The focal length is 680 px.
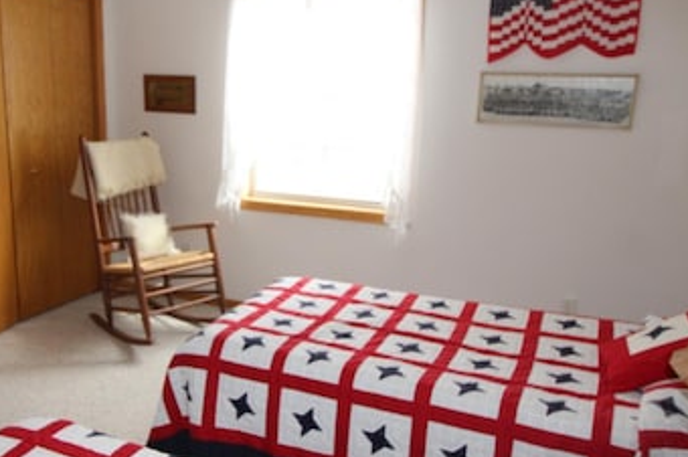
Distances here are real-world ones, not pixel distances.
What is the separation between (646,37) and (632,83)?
0.22 meters

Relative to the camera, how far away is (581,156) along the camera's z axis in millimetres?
3618

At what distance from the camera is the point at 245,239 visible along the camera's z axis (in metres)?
4.39

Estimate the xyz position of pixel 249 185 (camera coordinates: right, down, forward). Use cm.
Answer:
(-62, -28, 438)

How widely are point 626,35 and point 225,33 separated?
220cm

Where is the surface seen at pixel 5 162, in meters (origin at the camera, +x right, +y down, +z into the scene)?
(-1.97, -0.39, 3.69)

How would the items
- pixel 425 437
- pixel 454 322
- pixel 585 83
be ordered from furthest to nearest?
pixel 585 83 > pixel 454 322 > pixel 425 437

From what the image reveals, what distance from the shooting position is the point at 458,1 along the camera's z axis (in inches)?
145

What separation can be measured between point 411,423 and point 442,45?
2.26 meters

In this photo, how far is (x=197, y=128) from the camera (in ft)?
14.3

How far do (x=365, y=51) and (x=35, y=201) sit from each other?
2179 mm

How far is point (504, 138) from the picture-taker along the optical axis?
12.2 ft

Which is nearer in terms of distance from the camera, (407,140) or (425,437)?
(425,437)

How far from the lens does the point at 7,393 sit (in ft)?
10.1

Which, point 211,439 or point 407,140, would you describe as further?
point 407,140

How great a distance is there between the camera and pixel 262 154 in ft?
14.0

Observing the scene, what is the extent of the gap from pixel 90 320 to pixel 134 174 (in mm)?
965

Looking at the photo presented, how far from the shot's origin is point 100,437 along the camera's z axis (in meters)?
1.79

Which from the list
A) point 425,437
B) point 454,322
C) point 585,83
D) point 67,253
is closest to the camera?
point 425,437

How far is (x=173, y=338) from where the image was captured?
3.87 metres

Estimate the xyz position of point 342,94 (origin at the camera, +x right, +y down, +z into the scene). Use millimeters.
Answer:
(-21, -783, 4002)

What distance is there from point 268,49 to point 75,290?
206 cm

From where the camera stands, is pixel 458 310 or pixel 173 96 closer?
pixel 458 310
